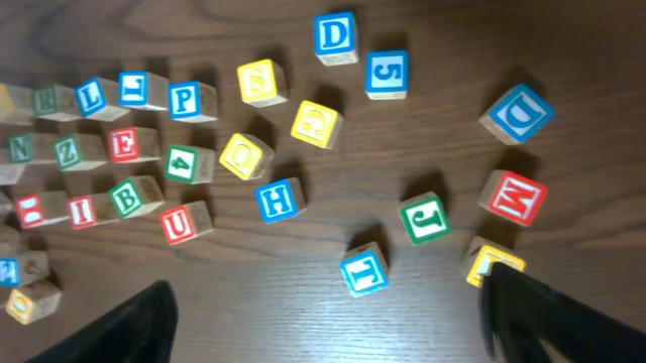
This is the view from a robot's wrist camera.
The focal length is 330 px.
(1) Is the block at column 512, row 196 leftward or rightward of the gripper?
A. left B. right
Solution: B.
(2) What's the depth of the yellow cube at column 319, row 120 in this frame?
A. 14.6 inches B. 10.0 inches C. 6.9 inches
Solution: B.
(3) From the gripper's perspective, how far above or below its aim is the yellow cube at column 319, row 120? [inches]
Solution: 0.3 inches up.
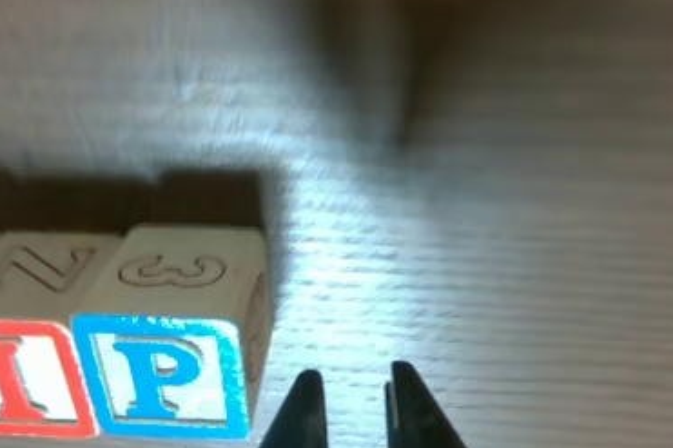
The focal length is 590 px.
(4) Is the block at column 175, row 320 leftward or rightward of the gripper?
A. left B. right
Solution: A.
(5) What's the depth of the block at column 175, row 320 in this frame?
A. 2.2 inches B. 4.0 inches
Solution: B.
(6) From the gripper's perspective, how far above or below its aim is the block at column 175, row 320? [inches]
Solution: 0.4 inches up.
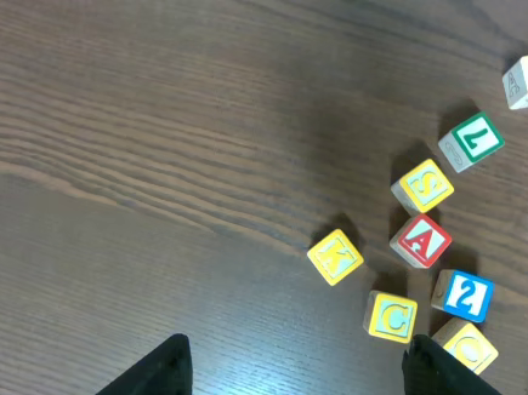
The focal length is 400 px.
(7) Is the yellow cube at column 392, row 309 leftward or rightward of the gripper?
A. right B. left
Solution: A.
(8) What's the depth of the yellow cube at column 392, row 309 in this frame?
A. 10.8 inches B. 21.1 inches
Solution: A.
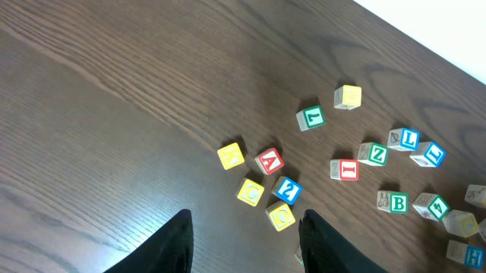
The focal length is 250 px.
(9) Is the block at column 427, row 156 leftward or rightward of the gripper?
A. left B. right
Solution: B.
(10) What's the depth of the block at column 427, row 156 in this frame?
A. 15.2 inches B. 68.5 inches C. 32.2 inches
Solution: A.
